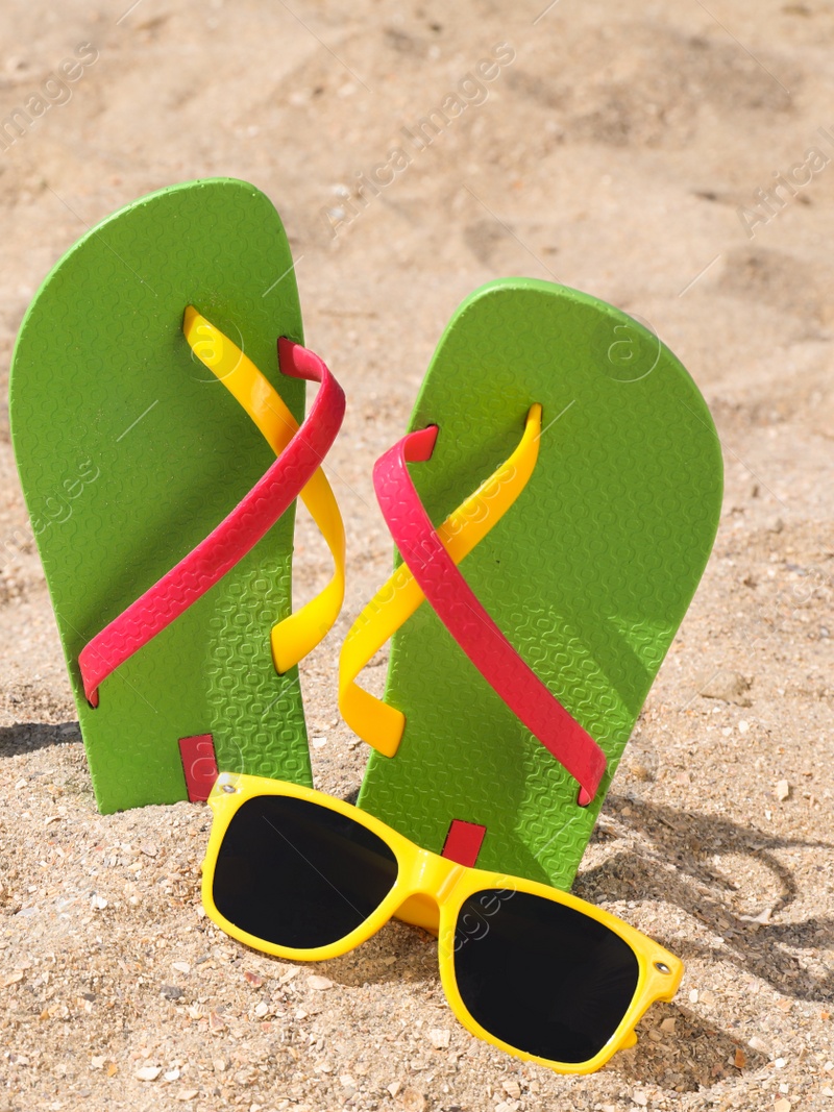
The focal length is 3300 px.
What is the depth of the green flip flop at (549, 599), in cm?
98.3
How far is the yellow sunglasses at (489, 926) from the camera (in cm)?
95.7
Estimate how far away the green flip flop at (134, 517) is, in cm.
101.3
